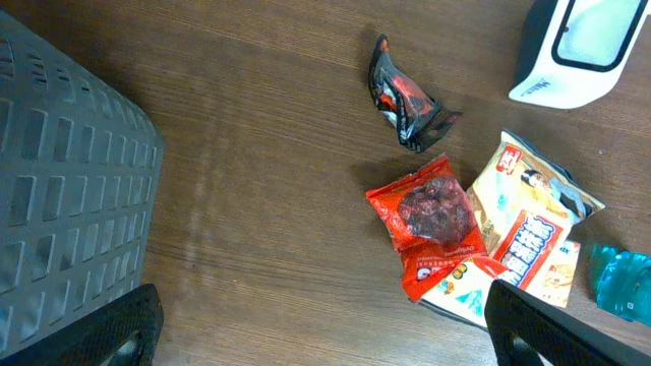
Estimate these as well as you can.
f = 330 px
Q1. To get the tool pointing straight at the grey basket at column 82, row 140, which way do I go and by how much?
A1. left 162mm and up 2mm

